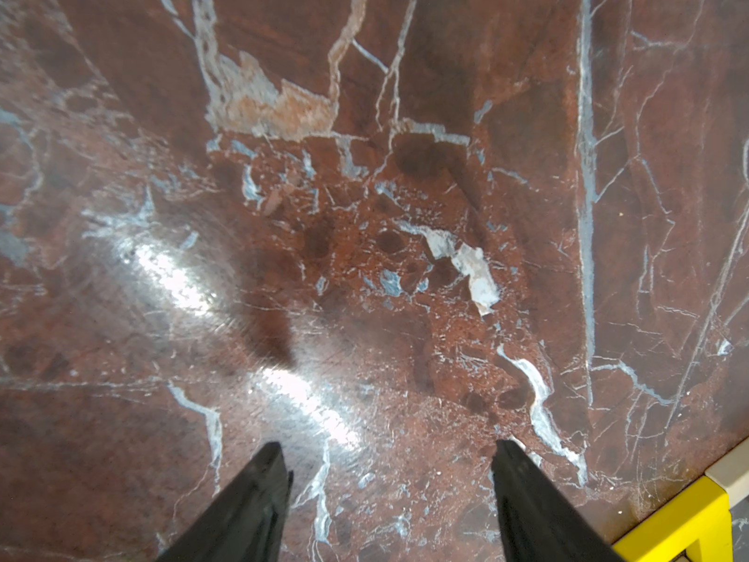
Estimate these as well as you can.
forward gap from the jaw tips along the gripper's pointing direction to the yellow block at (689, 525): 6.1 centimeters.
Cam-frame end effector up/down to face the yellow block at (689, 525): Down.
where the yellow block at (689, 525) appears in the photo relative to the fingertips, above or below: Below.
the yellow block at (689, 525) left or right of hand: Right.
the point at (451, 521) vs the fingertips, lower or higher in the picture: Lower.
